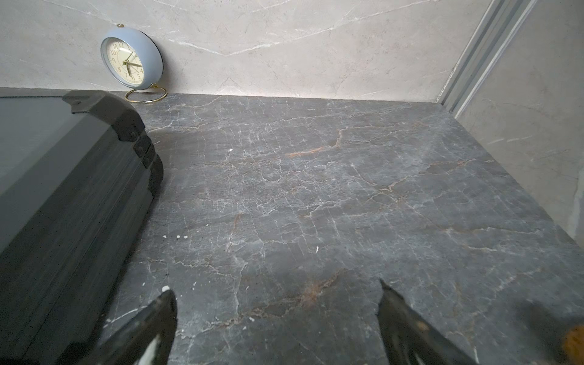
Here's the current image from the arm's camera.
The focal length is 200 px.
Prompt: How far across, left or right, is the black corner cap at x=98, y=103 from the jaws (metres)?
Response: Left 0.151 metres.

Prompt: How far away from the viewer does the black corner cap at x=98, y=103 sit (metres)?
Response: About 0.166 metres.

Prompt: Teleop check: in the wrist view, should I jog up or down to line up with the black corner cap at x=98, y=103, and how far (metres)?
Response: Up 0.068 metres.

